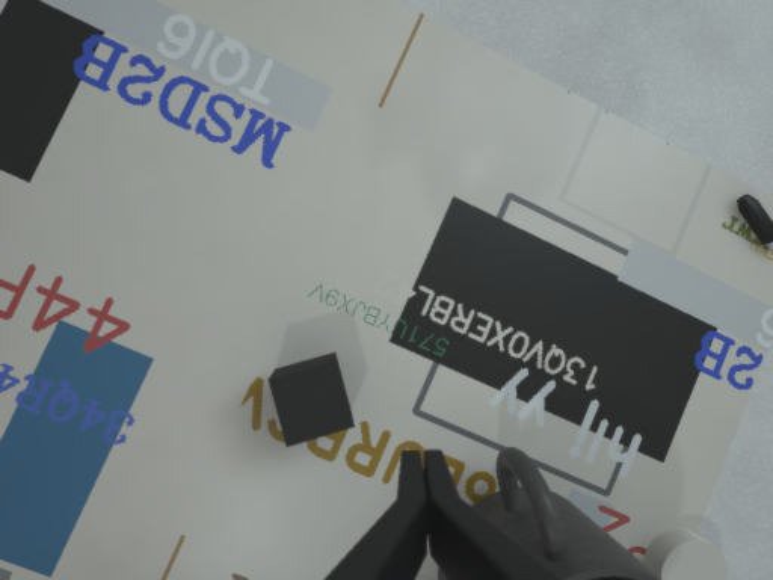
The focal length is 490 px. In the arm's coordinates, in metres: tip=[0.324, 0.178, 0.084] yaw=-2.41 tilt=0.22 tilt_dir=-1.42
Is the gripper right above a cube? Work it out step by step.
Cube: pixel (311, 399)
Going straight down, the gripper lands at: (383, 402)
Offset right in the image ~ -0.036 m
Offset up in the image ~ 0.009 m
Image right, in the arm's axes = (cos(yaw), sin(yaw)) = (cos(-2.41), sin(-2.41)) = (-0.744, -0.668)
Image up, in the arm's axes = (-sin(yaw), cos(yaw)) = (0.668, -0.744)
Move = offset right * image right + offset up * image up = -0.036 * (-0.744, -0.668) + 0.009 * (0.668, -0.744) = (0.033, 0.017) m
Goal = tip + move = (0.324, 0.178) + (0.033, 0.017) = (0.357, 0.195) m
Length of the move = sqrt(0.033**2 + 0.017**2) = 0.037 m
Lined up (within 0.02 m)? 0.037 >= 0.02, so no
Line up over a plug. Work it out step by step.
Plug: pixel (757, 219)
Going straight down, the gripper lands at: (383, 402)
Offset right in the image ~ 0.211 m
Offset up in the image ~ 0.096 m
Image right, in the arm's axes = (cos(yaw), sin(yaw)) = (cos(-2.41), sin(-2.41)) = (-0.744, -0.668)
Image up, in the arm's axes = (-sin(yaw), cos(yaw)) = (0.668, -0.744)
Move = offset right * image right + offset up * image up = 0.211 * (-0.744, -0.668) + 0.096 * (0.668, -0.744) = (-0.093, -0.212) m
Goal = tip + move = (0.324, 0.178) + (-0.093, -0.212) = (0.231, -0.034) m
Length of the move = sqrt((-0.093)**2 + (-0.212)**2) = 0.232 m
Already lined up (within 0.02 m)? 0.232 >= 0.02, so no
